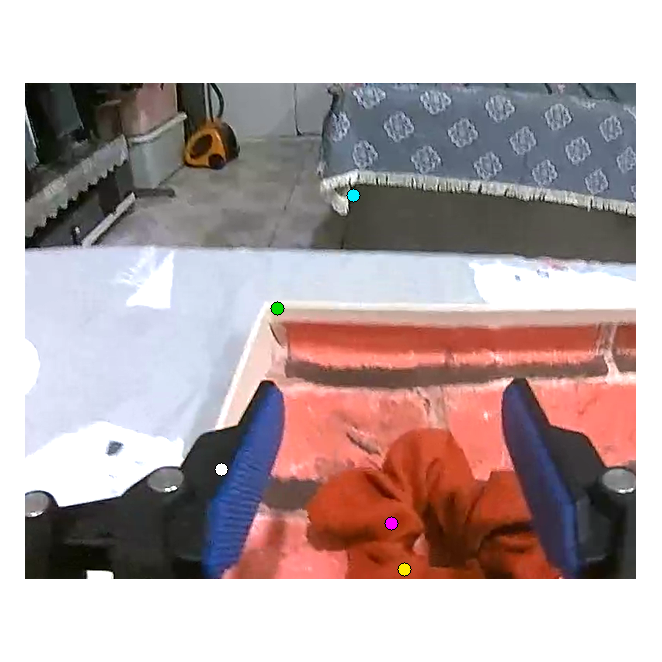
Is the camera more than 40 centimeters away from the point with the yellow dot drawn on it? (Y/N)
N.
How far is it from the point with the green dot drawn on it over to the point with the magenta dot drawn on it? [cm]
I'd say 14.9 centimeters.
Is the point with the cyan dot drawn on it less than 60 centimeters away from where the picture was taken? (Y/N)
N.
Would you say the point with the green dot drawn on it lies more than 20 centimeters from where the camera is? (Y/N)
Y.
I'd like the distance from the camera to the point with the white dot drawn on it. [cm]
About 8.7 centimeters.
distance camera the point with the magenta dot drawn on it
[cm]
Maybe 16.5 centimeters.
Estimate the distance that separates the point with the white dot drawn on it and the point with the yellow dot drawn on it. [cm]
Approximately 9.9 centimeters.
